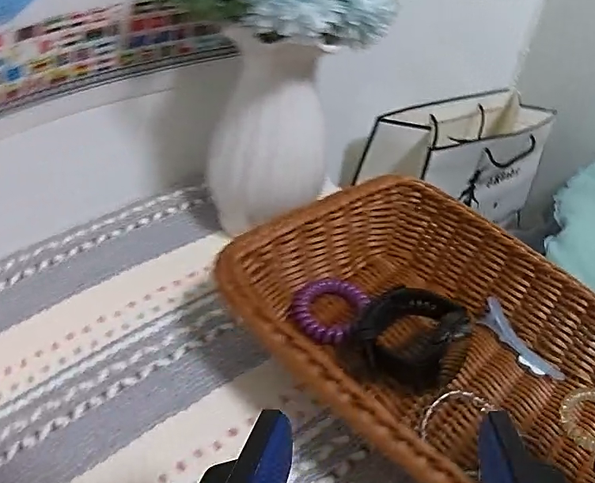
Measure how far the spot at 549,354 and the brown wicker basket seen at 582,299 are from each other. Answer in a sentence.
The spot at 549,354 and the brown wicker basket seen at 582,299 sit about 4.5 centimetres from each other.
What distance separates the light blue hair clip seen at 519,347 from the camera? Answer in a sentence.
Along the camera's viewing axis, the light blue hair clip seen at 519,347 is 30.0 centimetres out.
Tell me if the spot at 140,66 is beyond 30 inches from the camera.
No.
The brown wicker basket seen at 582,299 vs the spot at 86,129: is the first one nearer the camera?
Yes.
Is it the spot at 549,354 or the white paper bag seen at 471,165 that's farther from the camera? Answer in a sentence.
Of the spot at 549,354 and the white paper bag seen at 471,165, the more remote from the camera is the white paper bag seen at 471,165.
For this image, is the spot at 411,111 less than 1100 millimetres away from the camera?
Yes.
